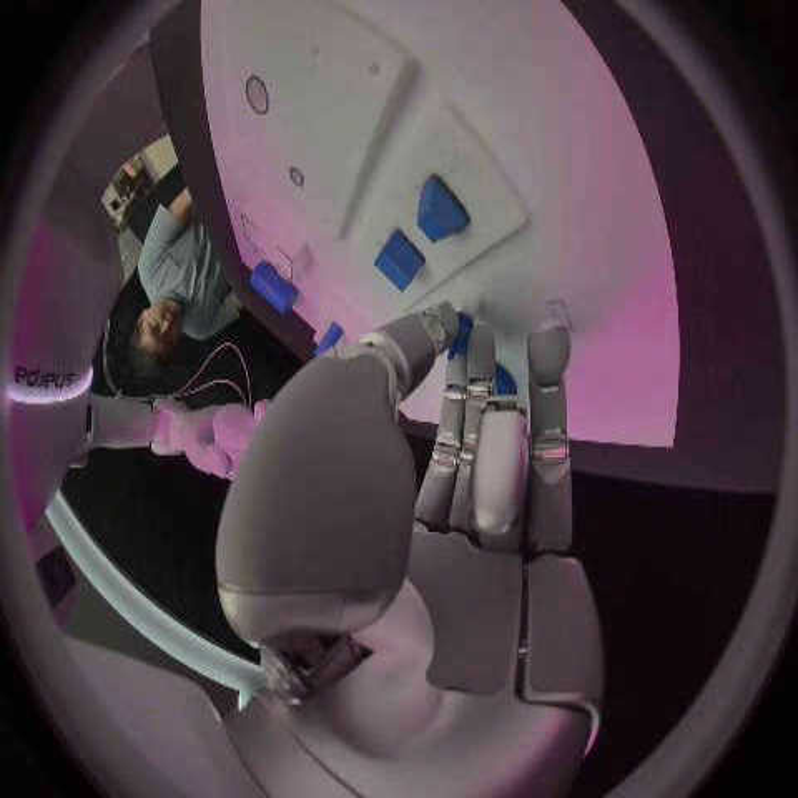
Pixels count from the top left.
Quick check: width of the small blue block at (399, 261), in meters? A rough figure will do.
Approx. 0.02 m.
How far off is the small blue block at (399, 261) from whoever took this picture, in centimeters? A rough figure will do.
Approx. 11 cm.
